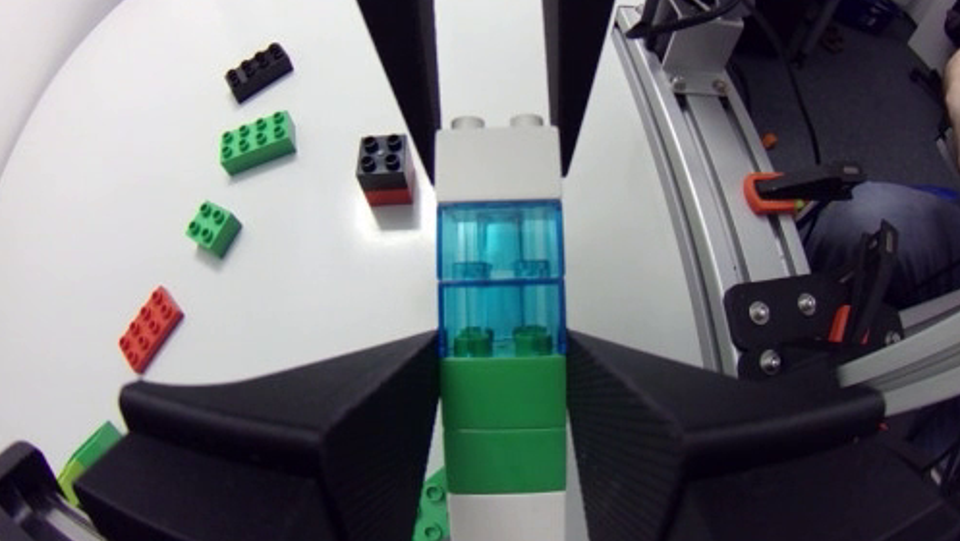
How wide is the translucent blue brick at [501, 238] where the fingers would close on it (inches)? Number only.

0.7

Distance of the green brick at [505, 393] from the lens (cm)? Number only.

10.2

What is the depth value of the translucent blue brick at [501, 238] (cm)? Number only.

10.9

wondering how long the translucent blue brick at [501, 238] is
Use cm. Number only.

3.0

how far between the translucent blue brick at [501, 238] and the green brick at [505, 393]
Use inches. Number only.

1.5

